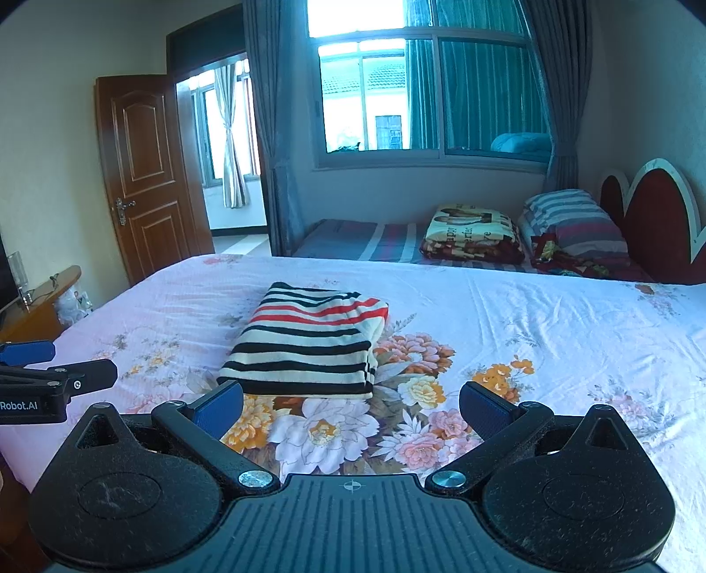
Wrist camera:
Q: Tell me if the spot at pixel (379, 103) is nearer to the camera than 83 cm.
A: nope
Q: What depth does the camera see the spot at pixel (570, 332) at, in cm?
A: 51.7 cm
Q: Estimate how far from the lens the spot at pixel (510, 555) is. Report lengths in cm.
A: 3.7 cm
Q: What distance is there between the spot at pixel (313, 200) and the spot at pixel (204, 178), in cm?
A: 255.3 cm
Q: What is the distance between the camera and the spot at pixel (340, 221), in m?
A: 2.155 m
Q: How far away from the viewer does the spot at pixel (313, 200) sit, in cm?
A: 217.0 cm
